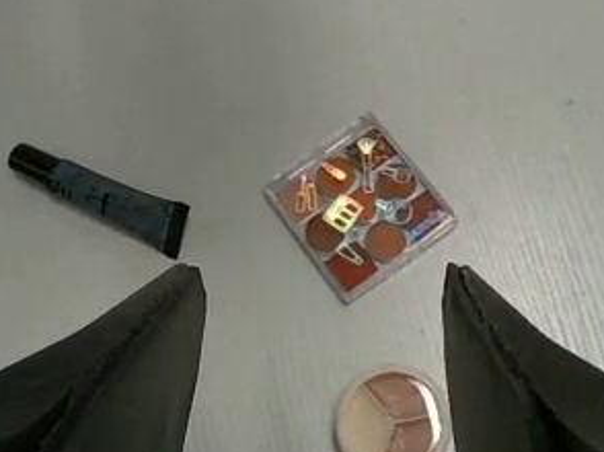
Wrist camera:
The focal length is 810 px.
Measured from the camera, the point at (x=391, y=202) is 15 inches away.
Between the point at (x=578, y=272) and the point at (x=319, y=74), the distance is 6 inches.
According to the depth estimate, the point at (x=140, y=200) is 15 inches from the camera.
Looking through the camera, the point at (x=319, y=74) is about 16 inches away.
